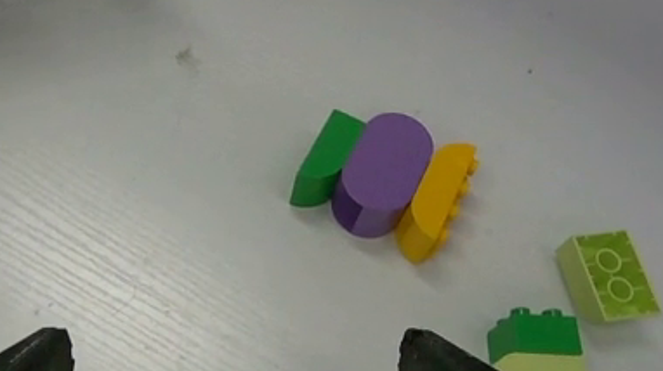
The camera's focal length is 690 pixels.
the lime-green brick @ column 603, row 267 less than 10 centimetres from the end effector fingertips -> No.
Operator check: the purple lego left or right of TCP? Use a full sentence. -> To bring the tool in line with the purple lego, nudge it right.
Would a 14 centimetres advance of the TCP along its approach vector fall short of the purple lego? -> Yes.
